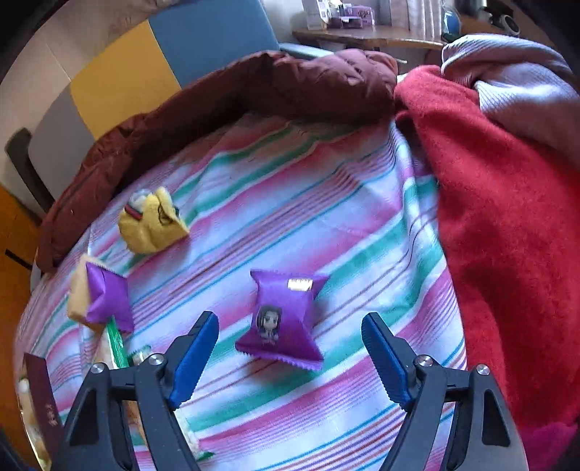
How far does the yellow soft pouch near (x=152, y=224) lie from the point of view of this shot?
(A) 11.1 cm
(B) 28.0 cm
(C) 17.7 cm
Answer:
C
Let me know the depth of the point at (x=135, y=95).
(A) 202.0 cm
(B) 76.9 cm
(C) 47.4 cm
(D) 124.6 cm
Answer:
C
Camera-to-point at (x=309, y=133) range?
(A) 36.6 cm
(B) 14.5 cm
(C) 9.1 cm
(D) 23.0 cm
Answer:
D
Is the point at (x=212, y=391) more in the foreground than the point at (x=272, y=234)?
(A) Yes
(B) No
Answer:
A
